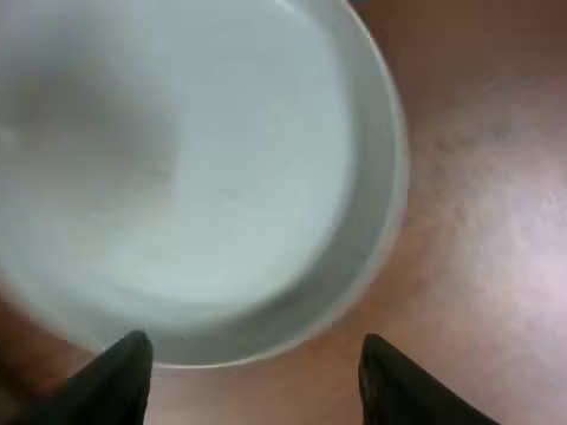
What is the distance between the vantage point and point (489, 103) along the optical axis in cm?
16.8

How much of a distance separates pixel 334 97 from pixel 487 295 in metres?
0.126

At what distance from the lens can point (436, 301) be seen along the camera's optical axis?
0.200 metres

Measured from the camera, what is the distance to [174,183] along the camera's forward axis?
17.6cm

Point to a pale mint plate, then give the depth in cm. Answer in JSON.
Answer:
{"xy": [174, 177], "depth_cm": 17.4}

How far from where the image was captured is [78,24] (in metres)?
0.148

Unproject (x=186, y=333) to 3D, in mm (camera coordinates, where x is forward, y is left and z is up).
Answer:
(196, 51, -63)

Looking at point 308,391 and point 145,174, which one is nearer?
point 145,174

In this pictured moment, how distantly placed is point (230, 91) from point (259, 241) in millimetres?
70

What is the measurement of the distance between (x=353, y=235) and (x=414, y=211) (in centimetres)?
3.0

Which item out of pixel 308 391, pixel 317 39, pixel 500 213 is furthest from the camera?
pixel 308 391

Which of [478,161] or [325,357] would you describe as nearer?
[478,161]

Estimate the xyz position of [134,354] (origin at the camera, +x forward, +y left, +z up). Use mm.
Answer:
(81, 33, -31)

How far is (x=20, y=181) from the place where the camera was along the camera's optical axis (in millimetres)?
171

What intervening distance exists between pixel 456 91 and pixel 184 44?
0.115 metres

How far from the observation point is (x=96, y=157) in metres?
0.170

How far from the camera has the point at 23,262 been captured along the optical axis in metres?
0.180

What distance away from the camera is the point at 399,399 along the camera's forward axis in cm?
7.2
